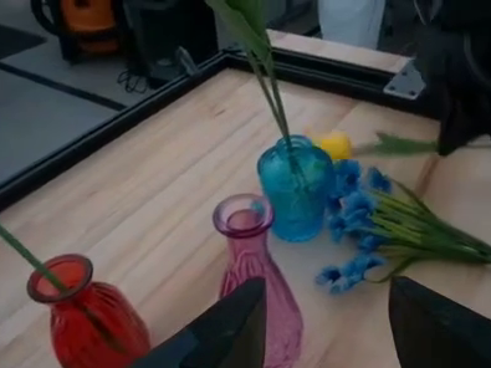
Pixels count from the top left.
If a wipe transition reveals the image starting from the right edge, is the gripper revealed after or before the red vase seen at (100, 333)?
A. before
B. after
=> A
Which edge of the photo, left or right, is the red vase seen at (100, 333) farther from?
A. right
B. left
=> A
